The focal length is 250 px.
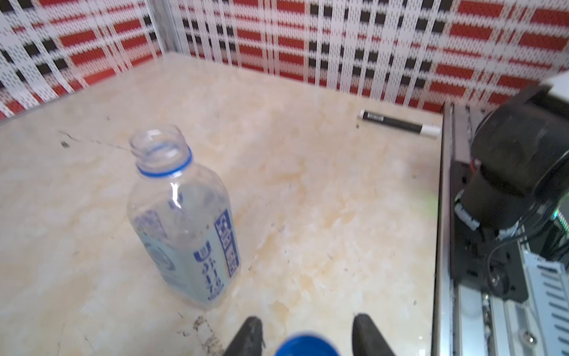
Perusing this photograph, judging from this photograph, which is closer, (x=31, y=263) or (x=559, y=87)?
(x=559, y=87)

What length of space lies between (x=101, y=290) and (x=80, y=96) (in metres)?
0.45

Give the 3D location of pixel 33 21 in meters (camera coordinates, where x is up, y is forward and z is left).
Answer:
(0.270, 0.521, 0.462)

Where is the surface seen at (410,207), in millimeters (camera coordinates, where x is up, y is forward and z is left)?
(-37, 318, -166)

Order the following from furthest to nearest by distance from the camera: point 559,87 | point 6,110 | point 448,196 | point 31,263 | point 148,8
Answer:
1. point 148,8
2. point 6,110
3. point 448,196
4. point 31,263
5. point 559,87

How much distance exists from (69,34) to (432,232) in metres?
0.76

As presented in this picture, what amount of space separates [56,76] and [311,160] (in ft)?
1.87

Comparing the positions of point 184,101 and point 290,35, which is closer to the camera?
point 184,101

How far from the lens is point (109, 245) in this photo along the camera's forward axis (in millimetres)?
296

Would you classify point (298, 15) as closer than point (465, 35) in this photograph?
No

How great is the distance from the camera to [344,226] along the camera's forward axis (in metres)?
0.30

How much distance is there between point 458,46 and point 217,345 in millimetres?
581

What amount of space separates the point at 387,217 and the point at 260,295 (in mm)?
176

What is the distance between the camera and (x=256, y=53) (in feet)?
2.17

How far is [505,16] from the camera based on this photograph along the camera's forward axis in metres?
0.40

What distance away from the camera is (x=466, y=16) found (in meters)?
0.43

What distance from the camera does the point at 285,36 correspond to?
60.3cm

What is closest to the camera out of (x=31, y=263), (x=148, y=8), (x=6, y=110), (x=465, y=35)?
(x=31, y=263)

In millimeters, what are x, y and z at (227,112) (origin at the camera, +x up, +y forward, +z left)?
(117, 498, 106)

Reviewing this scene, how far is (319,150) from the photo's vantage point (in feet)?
1.33

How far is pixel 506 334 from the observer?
211 mm

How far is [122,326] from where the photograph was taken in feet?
0.77

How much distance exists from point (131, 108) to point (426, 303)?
0.56m
